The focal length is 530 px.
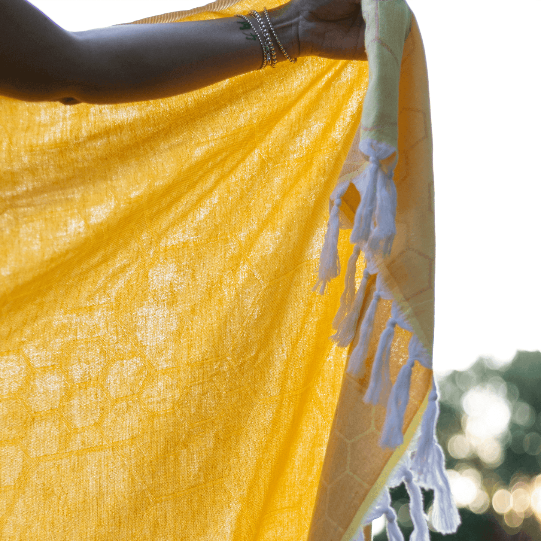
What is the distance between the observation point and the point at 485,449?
37.7ft

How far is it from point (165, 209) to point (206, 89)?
22 cm

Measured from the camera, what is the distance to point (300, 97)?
0.96 meters

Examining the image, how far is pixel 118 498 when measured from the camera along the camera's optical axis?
833 millimetres

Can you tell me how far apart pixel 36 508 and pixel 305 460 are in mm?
434

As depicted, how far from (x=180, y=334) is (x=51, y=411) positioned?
23cm

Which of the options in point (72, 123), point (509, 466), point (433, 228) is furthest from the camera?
point (509, 466)

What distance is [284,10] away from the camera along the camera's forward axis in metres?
0.84

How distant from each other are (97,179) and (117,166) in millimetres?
41

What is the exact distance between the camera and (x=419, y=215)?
75 centimetres

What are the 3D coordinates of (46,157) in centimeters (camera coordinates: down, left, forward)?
(-19, 37, 87)

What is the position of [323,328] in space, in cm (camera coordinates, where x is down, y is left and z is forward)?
(10, -9, 93)

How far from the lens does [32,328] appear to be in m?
0.84

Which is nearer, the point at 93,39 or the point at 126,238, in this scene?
the point at 93,39

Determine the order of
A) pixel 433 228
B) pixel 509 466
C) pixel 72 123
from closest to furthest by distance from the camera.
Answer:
pixel 433 228, pixel 72 123, pixel 509 466

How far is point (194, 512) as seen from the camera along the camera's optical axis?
0.86 m

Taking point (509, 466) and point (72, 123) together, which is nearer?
point (72, 123)

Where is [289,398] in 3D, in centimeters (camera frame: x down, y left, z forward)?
(22, -3, 92)

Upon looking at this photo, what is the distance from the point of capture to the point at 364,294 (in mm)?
754

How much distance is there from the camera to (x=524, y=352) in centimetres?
1237

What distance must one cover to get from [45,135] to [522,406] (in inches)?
512

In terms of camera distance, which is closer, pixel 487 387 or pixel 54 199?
pixel 54 199

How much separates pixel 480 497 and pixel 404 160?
11875mm
